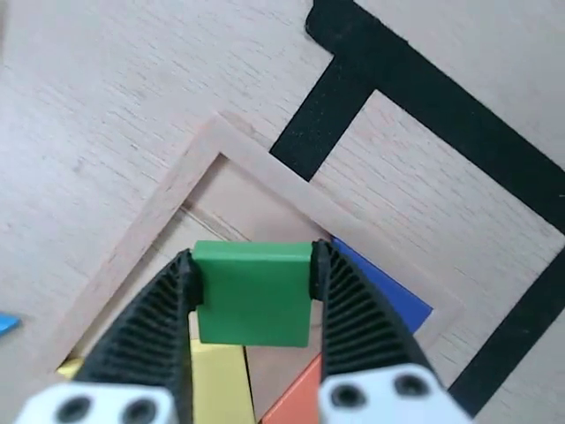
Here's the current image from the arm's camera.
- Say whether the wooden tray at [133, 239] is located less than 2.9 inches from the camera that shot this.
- No
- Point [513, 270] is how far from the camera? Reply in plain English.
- The camera is separated from point [513, 270] by 6.4 inches.
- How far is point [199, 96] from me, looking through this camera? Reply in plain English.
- Point [199, 96] has a depth from the camera of 5.7 inches.
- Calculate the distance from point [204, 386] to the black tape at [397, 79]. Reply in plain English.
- Measured point to point, point [204, 386] and the black tape at [397, 79] are 5.4 inches apart.
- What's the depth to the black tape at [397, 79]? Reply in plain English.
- The estimated depth of the black tape at [397, 79] from the camera is 5.8 inches.
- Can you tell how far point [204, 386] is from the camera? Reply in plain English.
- The camera depth at point [204, 386] is 6.1 inches.
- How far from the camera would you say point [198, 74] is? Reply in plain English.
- The depth of point [198, 74] is 5.6 inches.
